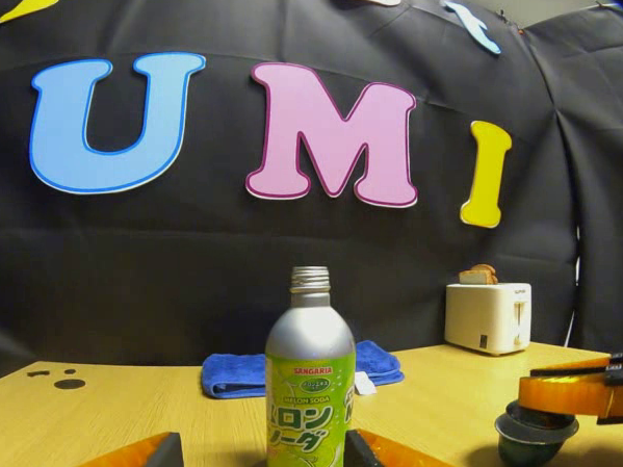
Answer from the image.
Measured from the camera, the closer of the teacup at pixel [530, 439] and the point at [215, 277] is the teacup at pixel [530, 439].
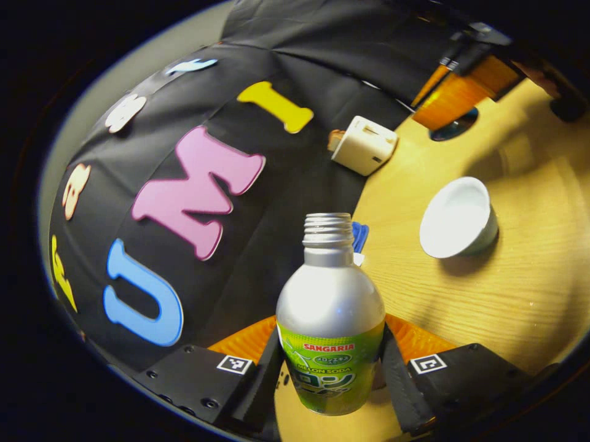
Measured from the camera, the closer of the point at [271, 271] and the point at [347, 209] is the point at [271, 271].
